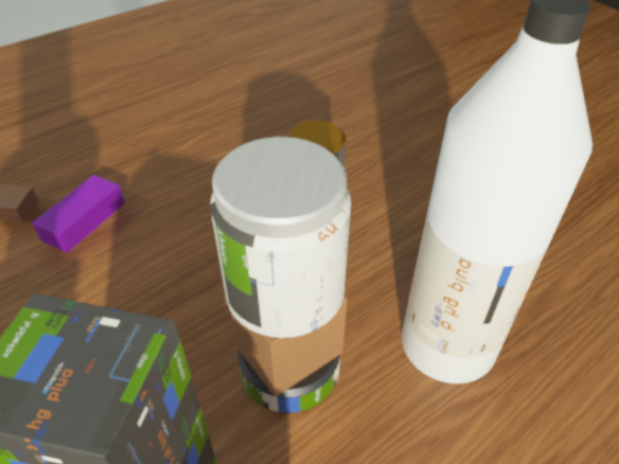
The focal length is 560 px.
The camera sees the bottle seen at (499, 194) at a depth of 0.32 m.
The depth gap between the box seen at (93, 428) and the farther block seen at (78, 213) is 0.34 m.
Taking depth into account, the jar seen at (282, 234) and the bottle seen at (499, 194) are 0.13 m apart.
Measured point to point, the point at (209, 406) and the box seen at (93, 428) are 0.23 m apart.
From the viewpoint of this photo, the jar seen at (282, 234) is 0.31 m away.
Between the point at (259, 329) and the point at (209, 406), the object deeper in the scene is the point at (209, 406).
In this image, the depth of the point at (457, 357) is roughly 0.44 m.
Measured from the camera, the point at (499, 356) is 0.49 m away.
